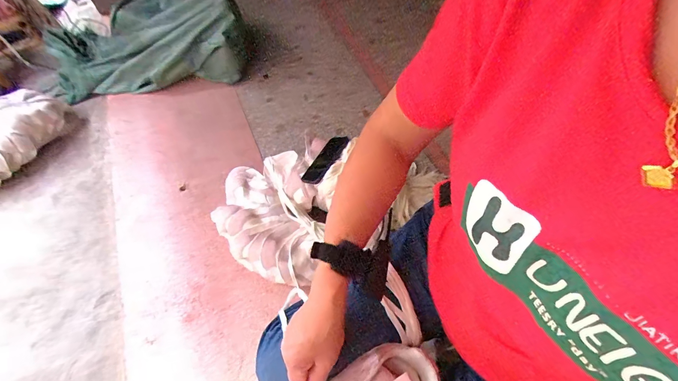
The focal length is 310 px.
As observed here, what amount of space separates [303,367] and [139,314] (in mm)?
744

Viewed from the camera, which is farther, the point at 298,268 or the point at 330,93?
the point at 330,93

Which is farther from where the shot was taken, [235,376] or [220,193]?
[220,193]

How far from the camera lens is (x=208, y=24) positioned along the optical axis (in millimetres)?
1286

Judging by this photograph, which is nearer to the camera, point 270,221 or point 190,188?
point 270,221

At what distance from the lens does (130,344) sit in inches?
32.50

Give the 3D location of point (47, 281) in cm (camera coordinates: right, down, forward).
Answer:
(-91.3, 28.4, 97.3)

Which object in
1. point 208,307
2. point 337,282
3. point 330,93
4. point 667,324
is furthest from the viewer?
point 330,93

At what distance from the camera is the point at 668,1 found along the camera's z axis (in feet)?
0.431

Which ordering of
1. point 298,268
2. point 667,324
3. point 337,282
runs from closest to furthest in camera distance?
point 667,324 → point 337,282 → point 298,268

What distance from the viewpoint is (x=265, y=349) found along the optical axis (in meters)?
0.437

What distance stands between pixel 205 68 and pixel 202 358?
1142 millimetres

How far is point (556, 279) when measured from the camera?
0.668ft

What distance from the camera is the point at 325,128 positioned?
47.63 inches

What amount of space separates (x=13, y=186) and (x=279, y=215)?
1.111 m

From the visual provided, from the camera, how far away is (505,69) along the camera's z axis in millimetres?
209

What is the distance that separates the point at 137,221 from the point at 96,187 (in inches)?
10.34

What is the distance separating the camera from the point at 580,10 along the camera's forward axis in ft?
0.529

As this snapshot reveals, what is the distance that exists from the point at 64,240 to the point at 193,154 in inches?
20.95

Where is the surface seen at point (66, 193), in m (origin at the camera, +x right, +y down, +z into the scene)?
(-0.963, 0.010, 1.097)

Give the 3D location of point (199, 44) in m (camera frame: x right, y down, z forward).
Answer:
(-0.561, -0.587, 1.250)

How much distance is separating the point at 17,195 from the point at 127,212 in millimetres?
505

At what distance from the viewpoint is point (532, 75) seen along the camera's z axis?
7.64 inches
